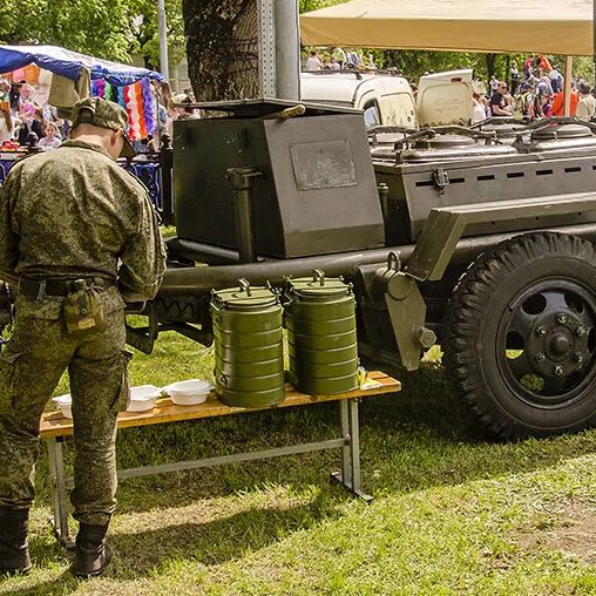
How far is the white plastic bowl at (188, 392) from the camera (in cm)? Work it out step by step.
Endpoints: (166, 393), (213, 387)
Real size ≈ 21.0 cm
Apparent size = sqrt((213 - 166)^2 + (393 - 387)^2) = 47 px
Focal length ≈ 1240 px
Depth = focal length * real size / apparent size = 1240 * 21.0 / 47 = 554.0 cm
